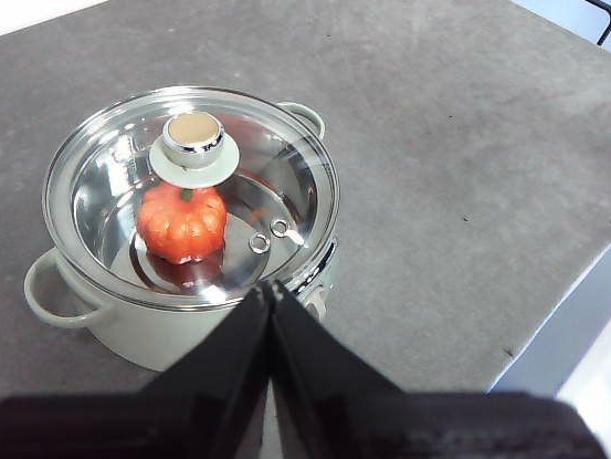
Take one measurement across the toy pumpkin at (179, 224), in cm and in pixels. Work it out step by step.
Actual size ≈ 7.7 cm
Endpoints: (138, 220), (224, 229)
Size in pixels = sqrt((224 - 138)^2 + (229 - 220)^2) = 86 px
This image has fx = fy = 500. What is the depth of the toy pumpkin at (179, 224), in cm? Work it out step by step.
Distance = focal length * actual size / size in pixels = 500 * 7.7 / 86 = 44.8 cm
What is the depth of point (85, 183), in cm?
43.4
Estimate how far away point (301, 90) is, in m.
0.730
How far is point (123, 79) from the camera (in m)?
0.718
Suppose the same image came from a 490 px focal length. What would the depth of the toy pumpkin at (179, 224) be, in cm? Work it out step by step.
Distance = focal length * actual size / size in pixels = 490 * 7.7 / 86 = 43.9 cm
